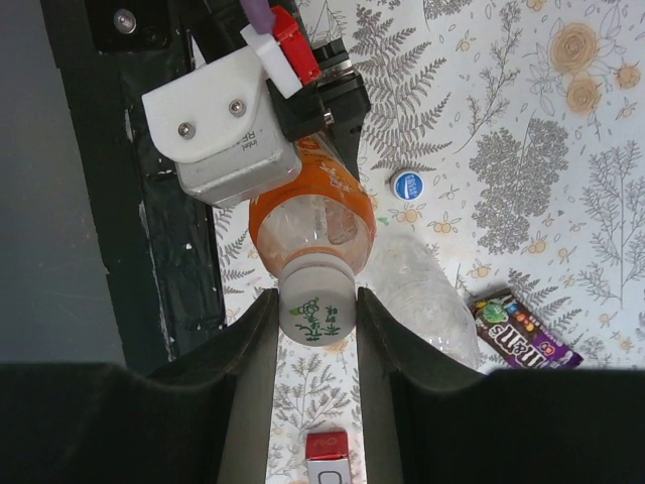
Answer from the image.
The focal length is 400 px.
In this image, the depth of the spot at column 277, row 222 is roughly 173 mm.
The spot at column 204, row 95 is at a depth of 137 mm.
Between the spot at column 534, row 112 and the spot at column 600, row 323, the object deeper in the scene is the spot at column 600, row 323.
The distance from the camera to the spot at column 414, row 293 is 263 mm.
By my estimate, the spot at column 176, row 234 is 407 mm from the camera.
The spot at column 530, row 205 is at a depth of 379 mm.
